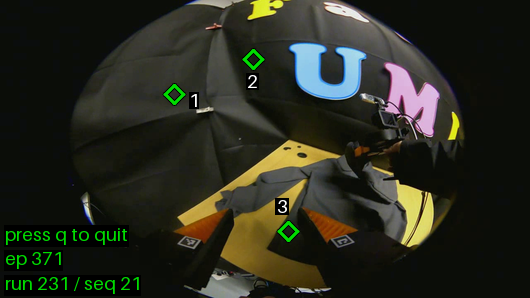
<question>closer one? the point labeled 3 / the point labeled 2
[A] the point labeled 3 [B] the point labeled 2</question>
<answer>[A]</answer>
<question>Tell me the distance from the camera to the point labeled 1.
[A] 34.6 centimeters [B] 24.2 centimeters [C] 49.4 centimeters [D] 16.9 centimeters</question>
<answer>[C]</answer>
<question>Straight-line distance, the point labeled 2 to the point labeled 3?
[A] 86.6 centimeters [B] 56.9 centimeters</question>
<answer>[A]</answer>
